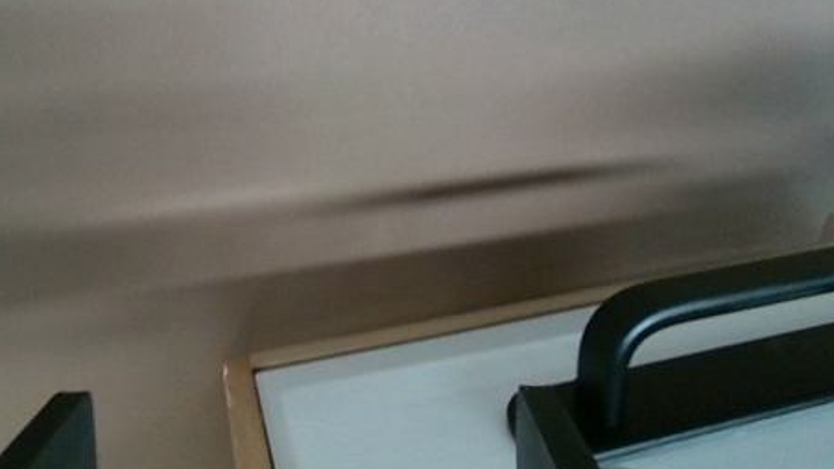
What direction, left or right, puts the gripper in line with the handle at (753, 300)?
A) left
B) right
B) right
Along the gripper's pointing direction, would the handle at (753, 300) lie beyond a 1cm advance?
A) Yes
B) No
A) Yes
